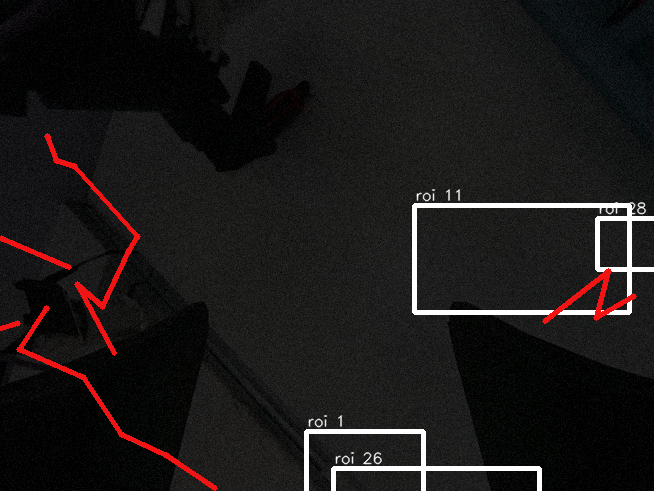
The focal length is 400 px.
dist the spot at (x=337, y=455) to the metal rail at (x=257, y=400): 11.6 cm
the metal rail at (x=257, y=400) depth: 46.4 cm
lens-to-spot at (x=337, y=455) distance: 40.3 cm
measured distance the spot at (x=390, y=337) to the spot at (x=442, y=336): 5.0 cm
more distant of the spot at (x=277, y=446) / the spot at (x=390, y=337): the spot at (x=277, y=446)
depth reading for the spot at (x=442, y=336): 34.8 cm
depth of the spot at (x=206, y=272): 52.0 cm
